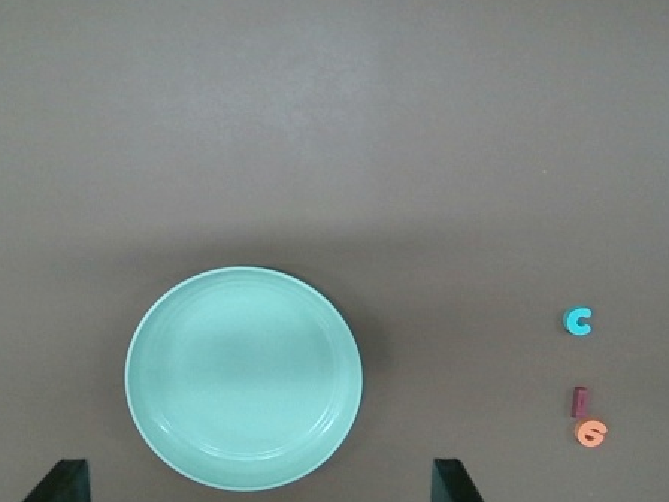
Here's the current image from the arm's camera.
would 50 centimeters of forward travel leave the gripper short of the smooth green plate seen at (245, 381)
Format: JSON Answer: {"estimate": false}
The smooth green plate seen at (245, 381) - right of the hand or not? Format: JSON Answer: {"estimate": false}
